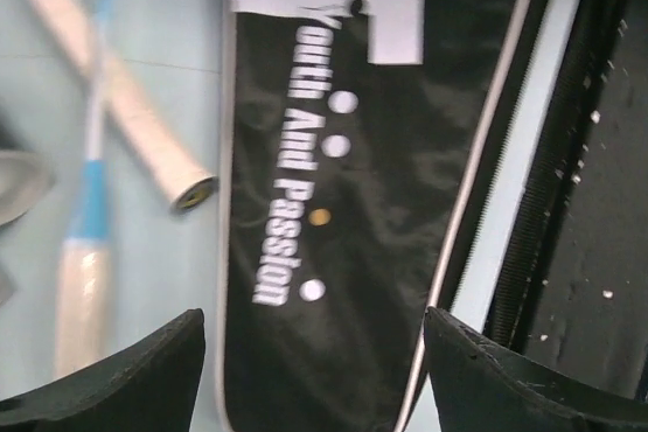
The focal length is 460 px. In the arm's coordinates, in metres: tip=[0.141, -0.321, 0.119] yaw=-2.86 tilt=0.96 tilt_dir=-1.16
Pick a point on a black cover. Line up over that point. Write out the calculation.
Black cover: at (318, 370)
Going straight down, the gripper lands at: (348, 310)
Offset right in the picture ≈ -0.015 m
Offset up in the picture ≈ -0.030 m
Picture right, in the arm's axes = (cos(yaw), sin(yaw)) = (cos(-2.86), sin(-2.86)) = (-0.961, -0.278)
Picture up, in the arm's axes = (-sin(yaw), cos(yaw)) = (0.278, -0.961)
Move = offset right × picture right + offset up × picture up = -0.015 × (-0.961, -0.278) + (-0.030) × (0.278, -0.961) = (0.006, 0.033) m
Target = tip + move = (0.141, -0.321) + (0.006, 0.033) = (0.147, -0.288) m
Distance to move = √(0.006² + 0.033²) = 0.034 m
Already lined up (within 0.02 m)? 0.034 ≥ 0.02, so no
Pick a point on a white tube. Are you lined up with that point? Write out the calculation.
White tube: at (182, 180)
Going straight down, the gripper lands at: (348, 310)
Offset right in the picture ≈ -0.088 m
Offset up in the picture ≈ 0.070 m
Picture right, in the arm's axes = (cos(yaw), sin(yaw)) = (cos(-2.86), sin(-2.86)) = (-0.961, -0.278)
Picture up, in the arm's axes = (-sin(yaw), cos(yaw)) = (0.278, -0.961)
Move = offset right × picture right + offset up × picture up = -0.088 × (-0.961, -0.278) + 0.070 × (0.278, -0.961) = (0.104, -0.043) m
Target = tip + move = (0.141, -0.321) + (0.104, -0.043) = (0.245, -0.364) m
Distance to move = √(0.104² + (-0.043)²) = 0.113 m
Lined up (within 0.02 m)? 0.113 ≥ 0.02, so no
